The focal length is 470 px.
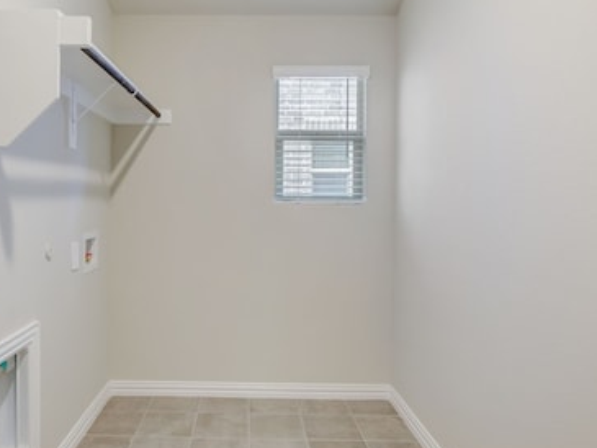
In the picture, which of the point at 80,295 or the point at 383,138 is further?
the point at 383,138

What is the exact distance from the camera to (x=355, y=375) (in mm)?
3301

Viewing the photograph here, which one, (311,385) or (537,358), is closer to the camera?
(537,358)

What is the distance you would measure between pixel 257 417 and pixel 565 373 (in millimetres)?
1878

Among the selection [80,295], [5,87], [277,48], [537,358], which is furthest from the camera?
[277,48]

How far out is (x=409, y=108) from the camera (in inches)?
116

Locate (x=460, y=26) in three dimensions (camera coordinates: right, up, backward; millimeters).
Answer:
(734, 917, -2223)

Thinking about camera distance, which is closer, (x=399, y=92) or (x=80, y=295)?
(x=80, y=295)

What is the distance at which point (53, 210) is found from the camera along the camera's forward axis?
2.06 meters

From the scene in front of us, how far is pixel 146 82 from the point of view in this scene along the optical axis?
2986 millimetres

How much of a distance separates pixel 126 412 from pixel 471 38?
9.23ft

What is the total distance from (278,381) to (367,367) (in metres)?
0.60

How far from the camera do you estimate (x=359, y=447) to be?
8.84ft

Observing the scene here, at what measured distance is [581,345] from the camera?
4.89 ft

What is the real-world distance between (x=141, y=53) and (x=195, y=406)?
2352 mm

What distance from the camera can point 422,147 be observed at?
8.93 ft

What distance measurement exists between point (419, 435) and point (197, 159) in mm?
2103

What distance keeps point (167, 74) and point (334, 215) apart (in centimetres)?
147

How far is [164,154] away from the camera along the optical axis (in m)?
3.04

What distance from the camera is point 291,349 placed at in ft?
10.6

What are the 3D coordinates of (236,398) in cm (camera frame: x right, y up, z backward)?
(-43, -116, -318)

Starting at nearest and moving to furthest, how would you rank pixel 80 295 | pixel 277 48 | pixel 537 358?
1. pixel 537 358
2. pixel 80 295
3. pixel 277 48

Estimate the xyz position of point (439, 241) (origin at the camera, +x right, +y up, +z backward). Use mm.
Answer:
(696, -79, -2509)
